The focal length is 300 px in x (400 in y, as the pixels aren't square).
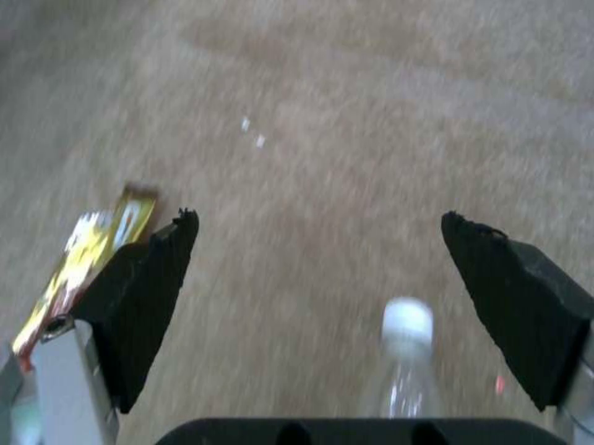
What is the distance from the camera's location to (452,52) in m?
0.355

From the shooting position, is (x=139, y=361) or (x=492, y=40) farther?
(x=492, y=40)

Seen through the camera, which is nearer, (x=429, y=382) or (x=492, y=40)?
(x=429, y=382)

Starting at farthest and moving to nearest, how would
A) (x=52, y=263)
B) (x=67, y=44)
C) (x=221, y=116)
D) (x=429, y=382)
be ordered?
(x=67, y=44)
(x=221, y=116)
(x=52, y=263)
(x=429, y=382)

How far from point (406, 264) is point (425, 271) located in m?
0.015

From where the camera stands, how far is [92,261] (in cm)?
27.6

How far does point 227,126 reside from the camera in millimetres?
340

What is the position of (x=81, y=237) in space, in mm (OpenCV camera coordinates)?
(-211, 10, 292)

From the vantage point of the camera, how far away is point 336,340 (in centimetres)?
23.1

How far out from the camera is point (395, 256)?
25.5 cm

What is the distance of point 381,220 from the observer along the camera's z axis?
0.887 feet

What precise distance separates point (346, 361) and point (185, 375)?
123 millimetres

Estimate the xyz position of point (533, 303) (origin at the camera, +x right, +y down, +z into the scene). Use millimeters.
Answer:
(63, 16, 80)

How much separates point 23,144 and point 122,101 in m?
0.119

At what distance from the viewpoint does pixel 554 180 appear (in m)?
0.270

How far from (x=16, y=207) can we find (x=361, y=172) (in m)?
0.363

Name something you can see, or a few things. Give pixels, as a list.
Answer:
- small clear bottle [406,364]

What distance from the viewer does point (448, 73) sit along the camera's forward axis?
0.341m
